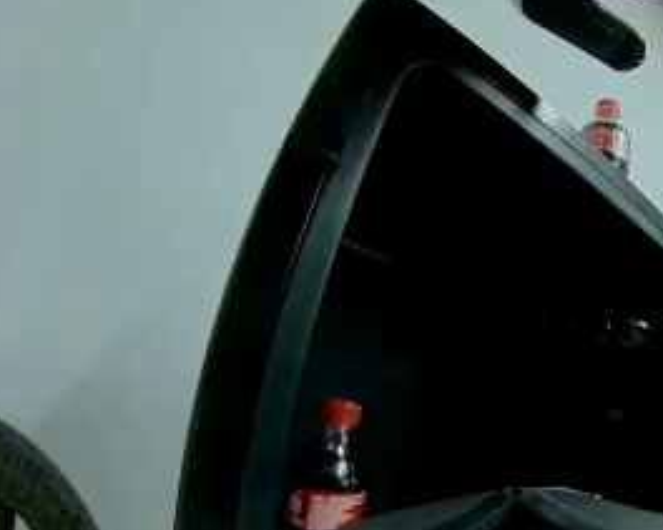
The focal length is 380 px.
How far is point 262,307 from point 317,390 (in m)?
0.340

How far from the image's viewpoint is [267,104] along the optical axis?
806mm

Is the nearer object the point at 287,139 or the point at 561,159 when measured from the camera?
the point at 287,139

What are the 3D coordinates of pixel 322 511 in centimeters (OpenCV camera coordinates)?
(-1.8, 17.0, 24.9)

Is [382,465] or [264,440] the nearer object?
[264,440]

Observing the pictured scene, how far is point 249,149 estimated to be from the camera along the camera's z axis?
79.0cm

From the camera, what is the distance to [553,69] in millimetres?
969

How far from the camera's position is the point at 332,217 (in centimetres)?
15.9

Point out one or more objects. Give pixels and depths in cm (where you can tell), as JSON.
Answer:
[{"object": "cola bottle", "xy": [322, 478], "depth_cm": 26.2}, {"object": "fridge", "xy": [478, 322]}]

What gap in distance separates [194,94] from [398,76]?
2.351 feet

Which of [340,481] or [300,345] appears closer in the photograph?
[300,345]

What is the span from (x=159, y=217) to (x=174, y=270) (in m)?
0.099

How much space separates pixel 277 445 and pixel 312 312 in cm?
5.2

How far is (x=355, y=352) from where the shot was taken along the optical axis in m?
0.477

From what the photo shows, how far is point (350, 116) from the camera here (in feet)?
0.552

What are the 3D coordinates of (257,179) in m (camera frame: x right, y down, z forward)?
(-0.147, -0.163, 0.786)

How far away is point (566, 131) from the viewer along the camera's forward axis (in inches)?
8.39

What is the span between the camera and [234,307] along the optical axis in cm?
14.8
